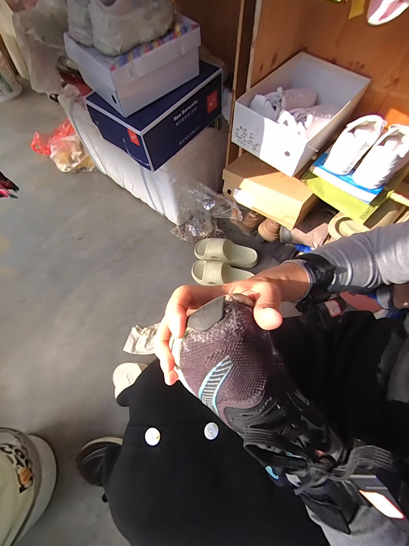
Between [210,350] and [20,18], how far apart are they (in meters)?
0.94

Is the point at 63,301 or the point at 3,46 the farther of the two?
the point at 3,46

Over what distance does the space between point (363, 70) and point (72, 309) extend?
44.66 inches

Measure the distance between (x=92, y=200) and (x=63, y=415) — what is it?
2.813ft

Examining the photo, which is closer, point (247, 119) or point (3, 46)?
point (247, 119)

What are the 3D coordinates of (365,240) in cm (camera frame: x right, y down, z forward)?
(22.5, -4.5, 30.4)

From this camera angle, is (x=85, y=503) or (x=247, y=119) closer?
(x=247, y=119)

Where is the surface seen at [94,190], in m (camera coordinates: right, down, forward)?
(-0.527, -0.393, 1.041)

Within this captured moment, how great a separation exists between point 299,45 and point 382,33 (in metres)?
0.17

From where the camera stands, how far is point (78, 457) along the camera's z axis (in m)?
0.59

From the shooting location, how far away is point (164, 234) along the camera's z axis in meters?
0.93

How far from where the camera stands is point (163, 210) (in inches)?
36.31

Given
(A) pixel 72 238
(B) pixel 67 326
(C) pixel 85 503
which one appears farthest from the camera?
(A) pixel 72 238

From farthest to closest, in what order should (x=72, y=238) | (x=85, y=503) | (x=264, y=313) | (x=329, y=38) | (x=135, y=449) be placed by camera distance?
(x=72, y=238), (x=85, y=503), (x=329, y=38), (x=135, y=449), (x=264, y=313)

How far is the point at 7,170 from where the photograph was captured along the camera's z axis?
1.05 metres

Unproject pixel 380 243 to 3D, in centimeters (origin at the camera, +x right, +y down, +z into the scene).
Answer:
(23.0, -3.8, 28.6)

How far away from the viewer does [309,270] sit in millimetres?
272

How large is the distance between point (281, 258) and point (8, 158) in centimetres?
137.5

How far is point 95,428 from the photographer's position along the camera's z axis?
0.66 meters

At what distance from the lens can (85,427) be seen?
0.66 meters

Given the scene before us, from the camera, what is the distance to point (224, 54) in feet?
2.31

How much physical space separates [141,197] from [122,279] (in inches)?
14.94

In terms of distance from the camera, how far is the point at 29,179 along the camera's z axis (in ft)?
3.44
